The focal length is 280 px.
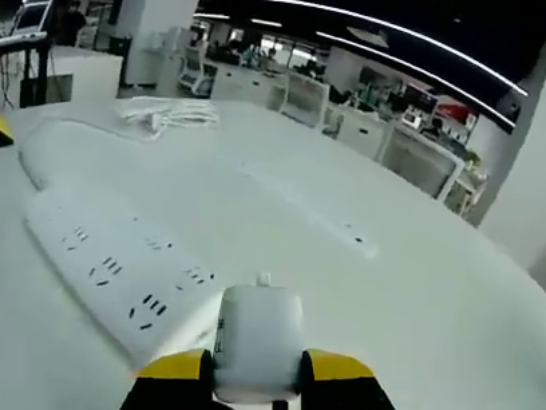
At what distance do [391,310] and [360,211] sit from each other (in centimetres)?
23.9

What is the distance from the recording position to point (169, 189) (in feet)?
1.131

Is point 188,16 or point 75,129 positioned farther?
point 188,16

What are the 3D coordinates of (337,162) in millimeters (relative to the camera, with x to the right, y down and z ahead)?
(172, -113, 732)

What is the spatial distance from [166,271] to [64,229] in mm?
100

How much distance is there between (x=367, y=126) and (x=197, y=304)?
91.55 inches

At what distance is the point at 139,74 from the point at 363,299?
4832 millimetres

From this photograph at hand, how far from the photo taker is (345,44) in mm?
4521

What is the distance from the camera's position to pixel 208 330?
18.7 cm

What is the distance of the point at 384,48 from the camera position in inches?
168.15

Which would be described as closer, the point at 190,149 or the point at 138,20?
the point at 190,149

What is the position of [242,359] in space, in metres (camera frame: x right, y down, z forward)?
(-0.011, 0.059, 0.097)

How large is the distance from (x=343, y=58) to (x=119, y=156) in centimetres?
527.5

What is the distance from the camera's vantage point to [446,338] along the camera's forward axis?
10.61 inches

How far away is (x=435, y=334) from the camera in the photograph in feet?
0.890

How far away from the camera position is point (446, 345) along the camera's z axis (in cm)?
26.0

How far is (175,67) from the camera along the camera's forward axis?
339.2 cm

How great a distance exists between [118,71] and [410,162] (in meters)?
2.101

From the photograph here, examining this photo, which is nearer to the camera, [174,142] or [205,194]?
[205,194]

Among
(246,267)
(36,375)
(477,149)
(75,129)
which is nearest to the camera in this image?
(36,375)

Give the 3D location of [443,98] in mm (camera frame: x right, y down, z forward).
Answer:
(3052, -1962, 4143)

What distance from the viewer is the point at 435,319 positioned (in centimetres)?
29.6

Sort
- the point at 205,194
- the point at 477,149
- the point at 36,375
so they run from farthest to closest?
the point at 477,149 > the point at 205,194 > the point at 36,375
